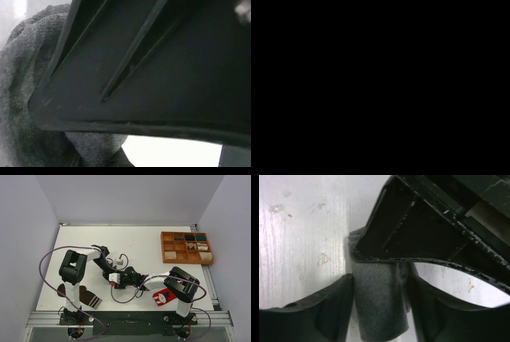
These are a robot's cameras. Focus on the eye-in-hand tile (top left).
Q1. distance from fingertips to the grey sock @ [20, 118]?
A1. 4.7 cm

